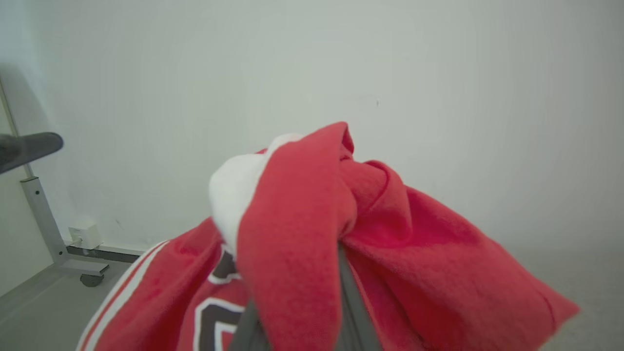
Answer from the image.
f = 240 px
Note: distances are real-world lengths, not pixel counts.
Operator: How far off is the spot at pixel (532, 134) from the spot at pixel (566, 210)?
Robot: 0.244 m
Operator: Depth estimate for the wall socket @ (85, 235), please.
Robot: 0.834 m
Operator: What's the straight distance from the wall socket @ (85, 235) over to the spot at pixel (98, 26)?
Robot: 0.688 m
